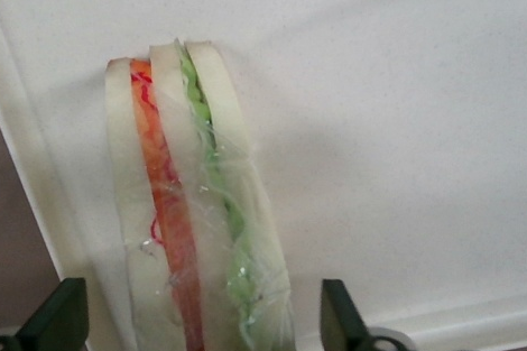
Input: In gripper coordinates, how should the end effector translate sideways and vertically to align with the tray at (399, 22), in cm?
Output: 7.8 centimeters to the right, 10.1 centimeters up
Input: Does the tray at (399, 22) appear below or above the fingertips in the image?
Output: above
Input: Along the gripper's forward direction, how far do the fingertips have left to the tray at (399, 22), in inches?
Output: 1.3 inches
